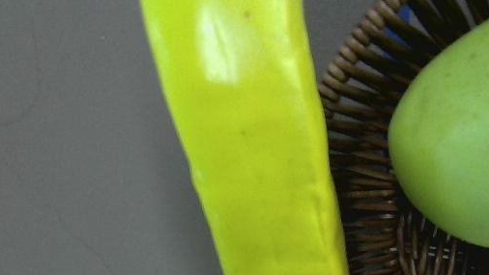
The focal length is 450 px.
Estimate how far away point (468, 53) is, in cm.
11.5
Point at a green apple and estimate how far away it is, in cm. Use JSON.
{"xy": [487, 126], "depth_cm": 10.7}
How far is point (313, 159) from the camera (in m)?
0.11
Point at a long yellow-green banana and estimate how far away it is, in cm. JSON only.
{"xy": [225, 27], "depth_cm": 10.0}
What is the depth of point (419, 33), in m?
0.14
